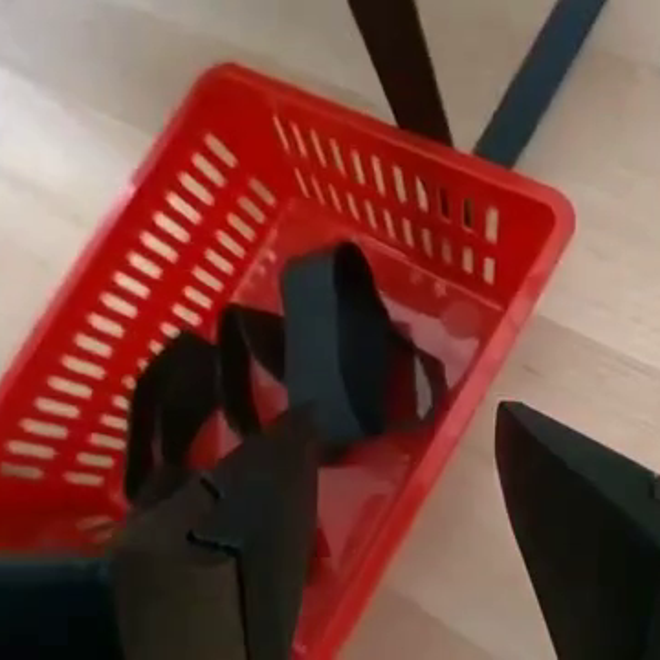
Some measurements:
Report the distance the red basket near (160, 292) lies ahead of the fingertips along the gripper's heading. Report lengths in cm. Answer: ~8.0cm
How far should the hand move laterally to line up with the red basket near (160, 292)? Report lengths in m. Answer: left: 0.072m
